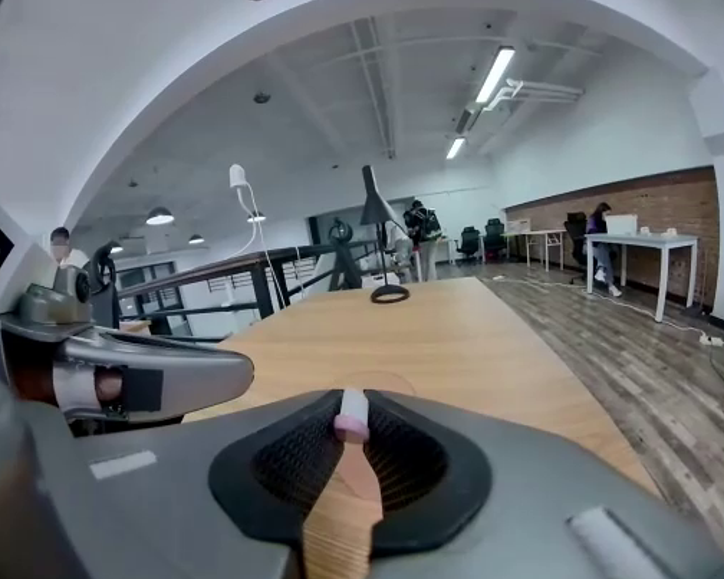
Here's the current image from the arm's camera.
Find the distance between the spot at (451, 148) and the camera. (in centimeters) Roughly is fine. 393 cm.
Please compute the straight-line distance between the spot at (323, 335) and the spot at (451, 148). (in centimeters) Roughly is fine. Around 501 cm.
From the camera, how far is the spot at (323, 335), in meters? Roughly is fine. Depth: 0.54 m.
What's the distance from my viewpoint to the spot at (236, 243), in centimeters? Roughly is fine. It's 505 cm away.
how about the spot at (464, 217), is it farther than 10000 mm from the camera no
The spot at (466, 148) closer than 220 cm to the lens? no
